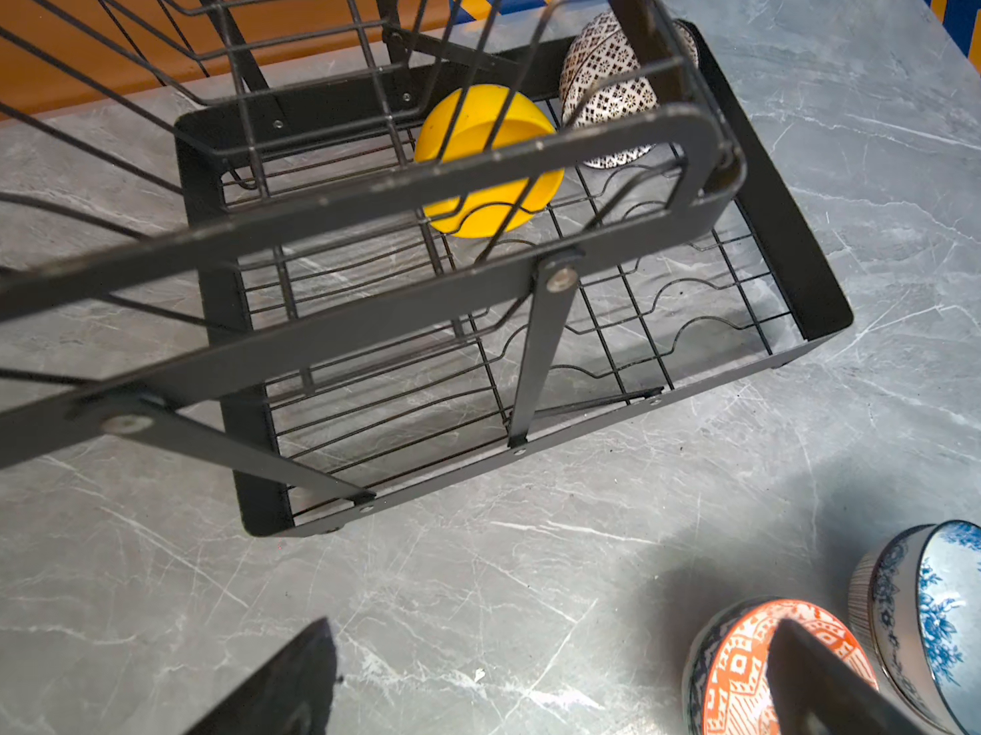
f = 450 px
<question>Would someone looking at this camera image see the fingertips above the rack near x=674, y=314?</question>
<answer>No.</answer>
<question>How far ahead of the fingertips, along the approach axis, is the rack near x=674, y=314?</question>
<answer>30.1cm more.</answer>
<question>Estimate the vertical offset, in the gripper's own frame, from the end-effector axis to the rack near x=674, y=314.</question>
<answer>It's 2.6cm down.</answer>
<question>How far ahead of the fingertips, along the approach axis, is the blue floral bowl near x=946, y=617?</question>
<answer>14.7cm more.</answer>
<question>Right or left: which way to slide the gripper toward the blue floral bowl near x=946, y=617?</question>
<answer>Looks like right.</answer>
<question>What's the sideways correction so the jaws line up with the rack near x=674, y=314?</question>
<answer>Roughly 10.5cm to the right.</answer>
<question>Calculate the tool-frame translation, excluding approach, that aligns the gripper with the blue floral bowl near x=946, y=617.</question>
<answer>You'd move 27.5cm to the right and 18.2cm down.</answer>
